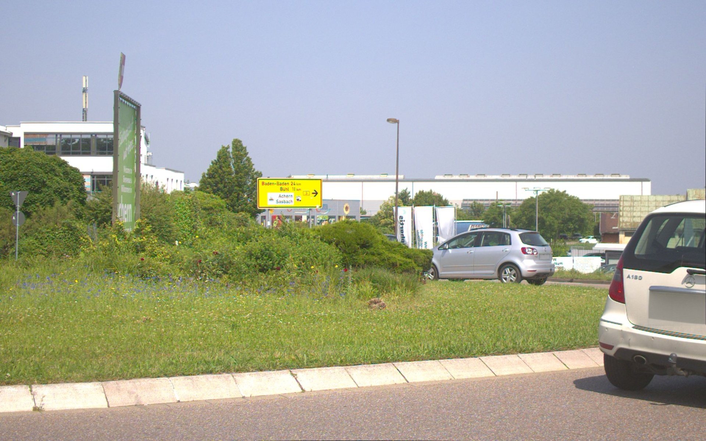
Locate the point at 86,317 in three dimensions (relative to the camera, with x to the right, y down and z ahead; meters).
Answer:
(-2.71, 1.03, 12.89)

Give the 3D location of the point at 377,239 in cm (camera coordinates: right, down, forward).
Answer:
(54, 47, 2553)

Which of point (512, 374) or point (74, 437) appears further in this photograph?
point (512, 374)

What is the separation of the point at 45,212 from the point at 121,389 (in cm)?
4564

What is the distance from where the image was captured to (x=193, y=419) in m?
8.59

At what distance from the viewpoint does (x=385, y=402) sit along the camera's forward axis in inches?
364

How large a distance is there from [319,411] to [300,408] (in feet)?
0.53

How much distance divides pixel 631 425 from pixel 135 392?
3506 millimetres

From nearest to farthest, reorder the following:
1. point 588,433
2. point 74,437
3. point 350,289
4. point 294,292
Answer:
point 74,437 → point 588,433 → point 294,292 → point 350,289

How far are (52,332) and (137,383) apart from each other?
278 centimetres

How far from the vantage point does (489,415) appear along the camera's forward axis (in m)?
8.96

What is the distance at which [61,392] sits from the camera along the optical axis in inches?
349

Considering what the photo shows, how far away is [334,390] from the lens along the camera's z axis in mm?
9807

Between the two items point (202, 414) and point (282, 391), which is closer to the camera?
point (202, 414)

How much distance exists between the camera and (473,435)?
814 cm

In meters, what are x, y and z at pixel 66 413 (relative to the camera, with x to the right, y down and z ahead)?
(-1.96, 1.36, 8.70)

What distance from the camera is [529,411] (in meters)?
9.18

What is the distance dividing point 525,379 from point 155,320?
13.2 feet

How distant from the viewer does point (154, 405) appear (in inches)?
355

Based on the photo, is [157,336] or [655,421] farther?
[157,336]

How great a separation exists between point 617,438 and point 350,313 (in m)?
7.11

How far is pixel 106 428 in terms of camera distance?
8142 millimetres

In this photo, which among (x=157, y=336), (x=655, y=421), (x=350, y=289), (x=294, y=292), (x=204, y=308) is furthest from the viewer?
(x=350, y=289)
